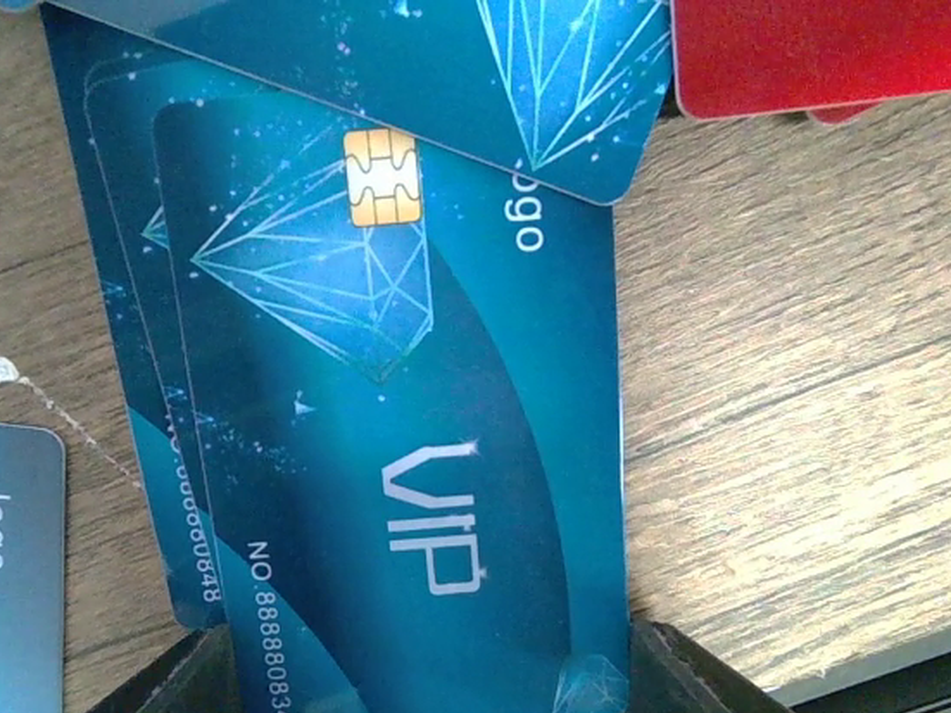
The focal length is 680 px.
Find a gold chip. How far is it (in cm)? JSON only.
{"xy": [384, 178], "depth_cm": 8.0}
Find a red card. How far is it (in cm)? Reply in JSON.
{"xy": [820, 52], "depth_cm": 7.7}
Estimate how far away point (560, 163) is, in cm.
7.9
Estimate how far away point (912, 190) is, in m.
0.084
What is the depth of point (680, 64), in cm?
7.7
